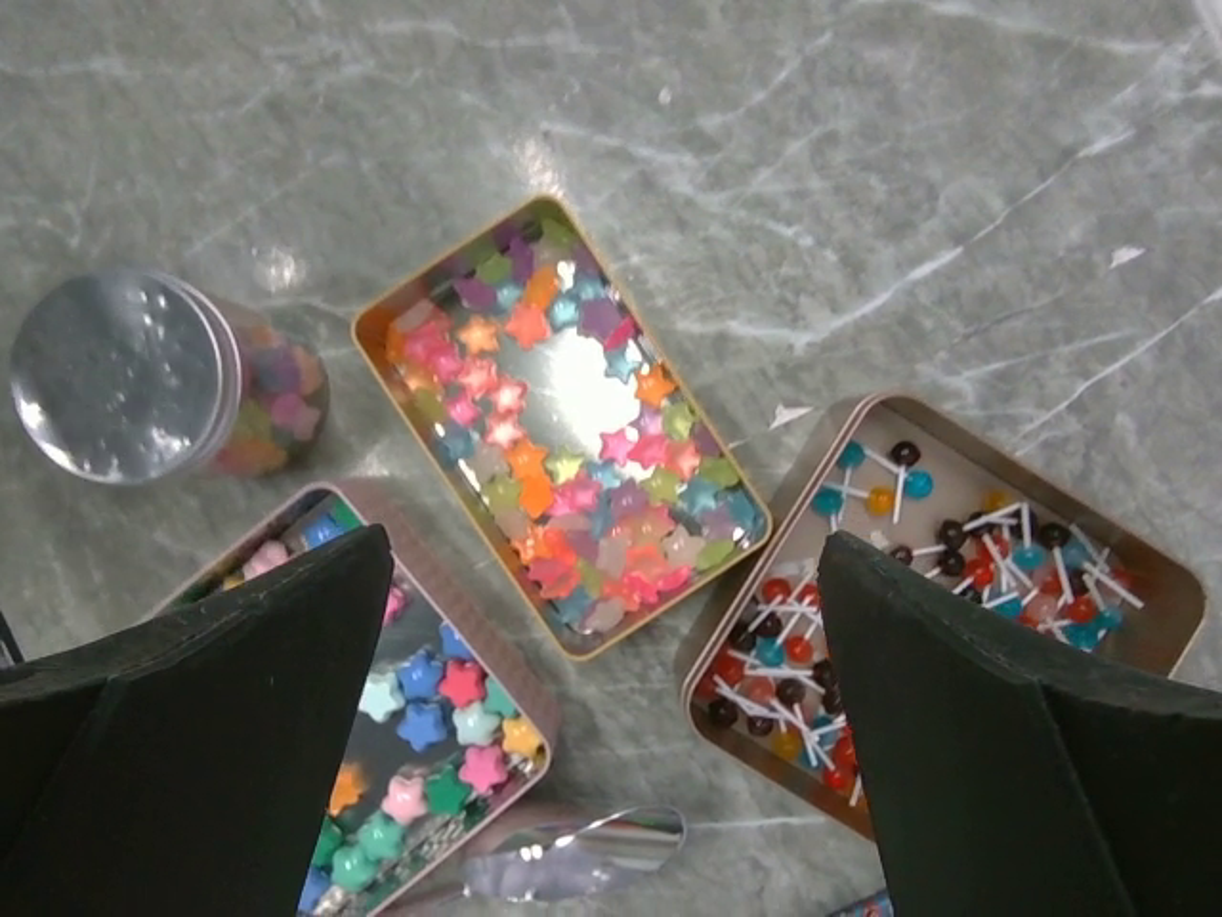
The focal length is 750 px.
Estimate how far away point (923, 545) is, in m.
0.385
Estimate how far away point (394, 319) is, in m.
0.376
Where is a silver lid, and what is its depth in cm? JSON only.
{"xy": [117, 381], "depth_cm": 28.7}
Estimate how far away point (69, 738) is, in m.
0.066
